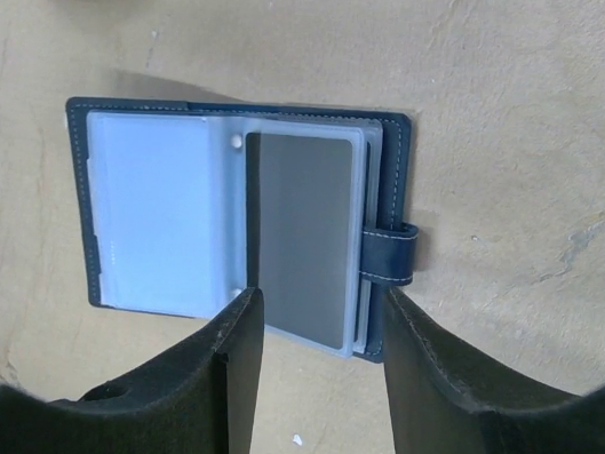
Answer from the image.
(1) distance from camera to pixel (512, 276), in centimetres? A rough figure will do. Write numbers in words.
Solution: Eighteen centimetres
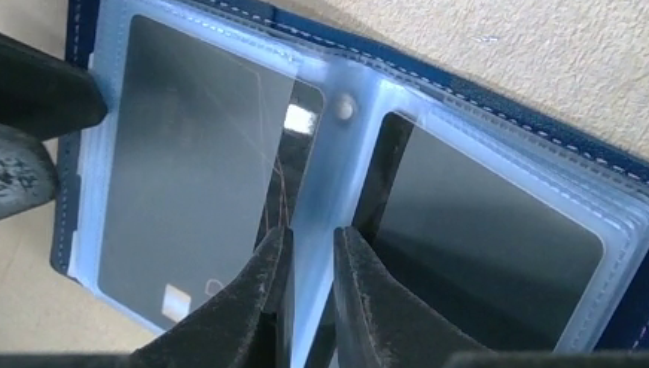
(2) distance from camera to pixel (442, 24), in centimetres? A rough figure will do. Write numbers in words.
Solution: Thirteen centimetres
